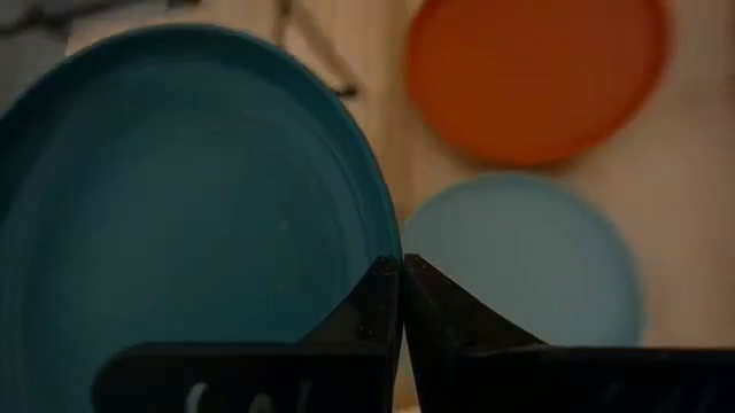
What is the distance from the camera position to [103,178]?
0.152 metres

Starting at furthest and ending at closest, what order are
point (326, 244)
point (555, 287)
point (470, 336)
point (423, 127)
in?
point (423, 127) → point (555, 287) → point (326, 244) → point (470, 336)

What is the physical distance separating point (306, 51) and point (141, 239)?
313 mm

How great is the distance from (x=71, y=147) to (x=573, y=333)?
1.064 feet

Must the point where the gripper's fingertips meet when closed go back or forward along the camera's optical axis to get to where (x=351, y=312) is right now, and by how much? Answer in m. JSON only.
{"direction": "back", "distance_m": 0.040}

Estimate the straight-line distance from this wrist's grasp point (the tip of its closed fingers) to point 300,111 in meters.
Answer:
0.072

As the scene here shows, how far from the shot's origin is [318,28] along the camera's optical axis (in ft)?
1.310

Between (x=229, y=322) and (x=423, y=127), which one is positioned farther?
(x=423, y=127)

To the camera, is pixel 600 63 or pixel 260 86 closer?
pixel 260 86

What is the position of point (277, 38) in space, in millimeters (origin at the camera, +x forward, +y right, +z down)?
(414, -104, -193)

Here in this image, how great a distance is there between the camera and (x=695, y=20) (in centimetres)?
28.8

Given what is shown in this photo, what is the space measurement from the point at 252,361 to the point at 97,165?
0.159 metres

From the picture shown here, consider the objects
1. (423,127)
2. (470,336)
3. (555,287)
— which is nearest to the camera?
(470,336)

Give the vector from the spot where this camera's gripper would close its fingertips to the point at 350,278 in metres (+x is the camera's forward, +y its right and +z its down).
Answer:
(0.021, -0.017, 0.004)

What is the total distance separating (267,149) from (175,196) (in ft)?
0.139

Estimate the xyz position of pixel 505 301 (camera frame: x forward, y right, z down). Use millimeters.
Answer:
(295, 108, 72)

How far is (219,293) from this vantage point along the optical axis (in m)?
0.140

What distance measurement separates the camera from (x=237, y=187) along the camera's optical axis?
5.59 inches

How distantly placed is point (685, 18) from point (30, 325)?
456 millimetres

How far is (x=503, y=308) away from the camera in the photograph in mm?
294

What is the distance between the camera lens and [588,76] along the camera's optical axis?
30.1 centimetres

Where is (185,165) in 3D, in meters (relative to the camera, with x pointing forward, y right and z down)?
(0.146, -0.073, -0.018)

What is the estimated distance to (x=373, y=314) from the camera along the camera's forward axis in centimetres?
6.9

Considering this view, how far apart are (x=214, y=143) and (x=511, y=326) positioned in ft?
0.411

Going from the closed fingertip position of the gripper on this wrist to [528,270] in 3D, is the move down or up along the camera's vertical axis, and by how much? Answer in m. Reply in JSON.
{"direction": "down", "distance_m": 0.028}

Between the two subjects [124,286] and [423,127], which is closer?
[124,286]

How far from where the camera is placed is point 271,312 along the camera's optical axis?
0.136 m
